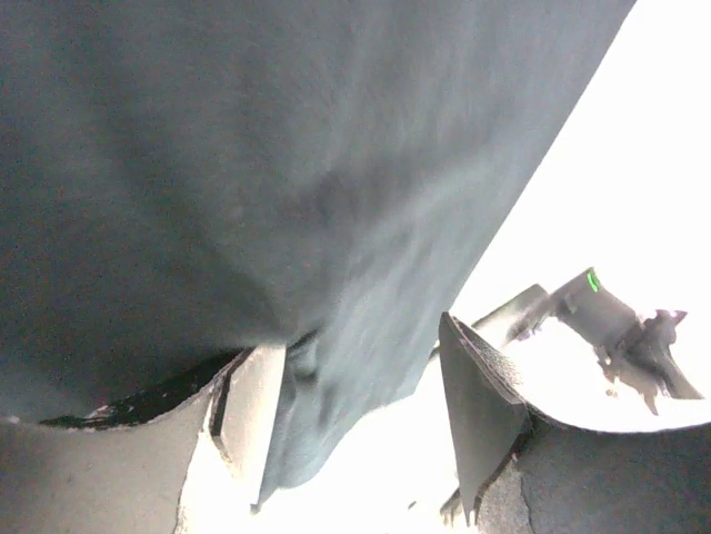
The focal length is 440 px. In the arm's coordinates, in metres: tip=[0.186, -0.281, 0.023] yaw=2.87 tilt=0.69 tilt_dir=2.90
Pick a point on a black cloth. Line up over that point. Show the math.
Black cloth: pixel (236, 175)
Where the gripper would land: (338, 305)
Offset right in the picture: about -0.024 m
Offset up in the picture: about 0.066 m
Picture right, in the arm's axes = (cos(yaw), sin(yaw)) = (cos(2.87), sin(2.87)) = (-0.963, 0.268)
Picture up, in the arm's axes = (-sin(yaw), cos(yaw)) = (-0.268, -0.963)
Move = offset right * picture right + offset up * picture up = -0.024 * (-0.963, 0.268) + 0.066 * (-0.268, -0.963) = (0.005, -0.070) m
New position = tip + move = (0.186, -0.281) + (0.005, -0.070) = (0.191, -0.351) m
Distance to move = sqrt(0.005^2 + (-0.070)^2) = 0.070 m
Lined up before the move (within 0.02 m)? 0.070 >= 0.02, so no
